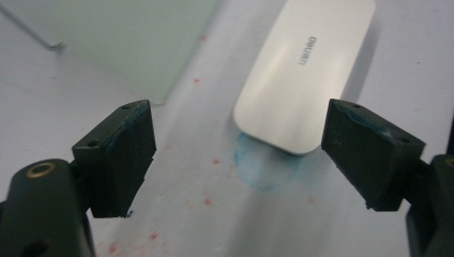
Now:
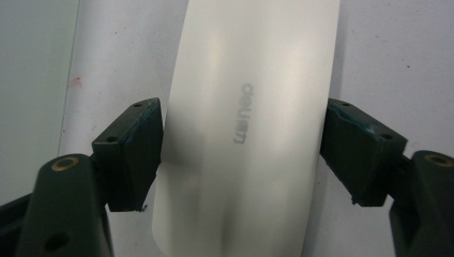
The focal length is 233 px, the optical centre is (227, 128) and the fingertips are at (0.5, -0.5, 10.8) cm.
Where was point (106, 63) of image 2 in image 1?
[224, 31]
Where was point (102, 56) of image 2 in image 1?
[222, 27]
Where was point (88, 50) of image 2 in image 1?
[215, 23]
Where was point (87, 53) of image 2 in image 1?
[214, 24]
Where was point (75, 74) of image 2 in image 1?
[204, 34]
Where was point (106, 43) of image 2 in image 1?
[227, 21]
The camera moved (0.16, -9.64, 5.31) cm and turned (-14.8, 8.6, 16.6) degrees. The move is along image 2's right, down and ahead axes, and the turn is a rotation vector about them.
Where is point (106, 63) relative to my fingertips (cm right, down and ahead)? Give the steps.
Match in image 1: (224, 31)
Lens distortion: small
With the camera's turn undone = (224, 31) rotated by (14.8, -8.6, -16.6) degrees = (143, -41)
Parallax in y = -41 - 63 = -104 px
Pixels from centre = -41 - 128 = -169 px
Depth = (focal length · move down - pixels from centre · move ahead) / parallax = (233 · (-9.64) - (-169) · 5.31) / (-104) = (-2246.12 - (-897.39)) / (-104) = -1348.73 / (-104) = 13.0 cm
Right of the camera = (x - centre x) · depth / focal length = (106 - 227) · 13.0 / 233 = -6.8 cm
Down from the camera = (y - centre y) · depth / focal length = (63 - 128) · 13.0 / 233 = -3.6 cm
Offset = (right, down, depth) - fingertips = (-6.8, -3.6, 13.0) - (0.5, -0.5, 10.8) = (-7.3, -3.1, 2.2) cm
If I closed now, would that point be between the fingertips? no
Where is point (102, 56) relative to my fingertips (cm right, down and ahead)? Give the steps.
Match in image 1: (222, 27)
Lens distortion: small
With the camera's turn undone = (222, 27) rotated by (14.8, -8.6, -16.6) degrees = (139, -46)
Parallax in y = -46 - 56 = -102 px
Pixels from centre = -46 - 128 = -174 px
Depth = (focal length · move down - pixels from centre · move ahead) / parallax = (233 · (-9.64) - (-174) · 5.31) / (-102) = (-2246.12 - (-923.94)) / (-102) = -1322.18 / (-102) = 13.0 cm
Right of the camera = (x - centre x) · depth / focal length = (102 - 227) · 13.0 / 233 = -7.0 cm
Down from the camera = (y - centre y) · depth / focal length = (56 - 128) · 13.0 / 233 = -4.0 cm
Offset = (right, down, depth) - fingertips = (-7.0, -4.0, 13.0) - (0.5, -0.5, 10.8) = (-7.5, -3.5, 2.2) cm
If I closed now, would that point be between the fingertips? no
